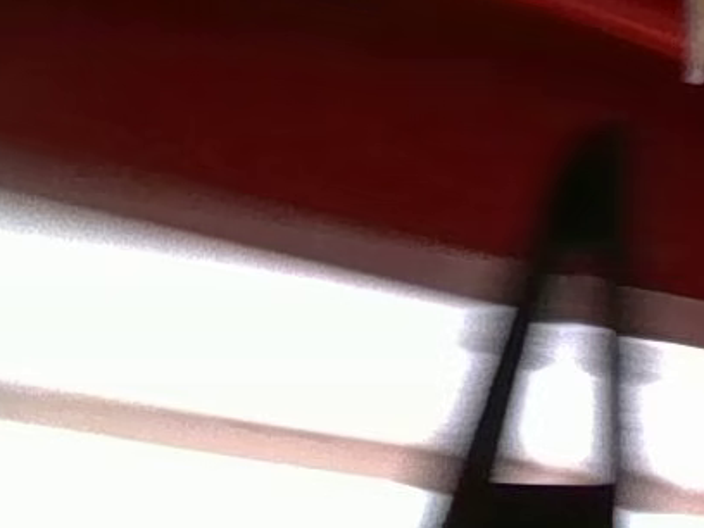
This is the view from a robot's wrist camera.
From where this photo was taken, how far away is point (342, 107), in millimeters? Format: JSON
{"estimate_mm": 386}

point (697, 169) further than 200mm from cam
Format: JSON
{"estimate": true}

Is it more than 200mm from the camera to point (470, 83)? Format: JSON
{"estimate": true}

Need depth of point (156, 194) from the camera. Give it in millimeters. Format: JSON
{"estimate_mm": 368}

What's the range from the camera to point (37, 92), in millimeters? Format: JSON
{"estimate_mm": 373}

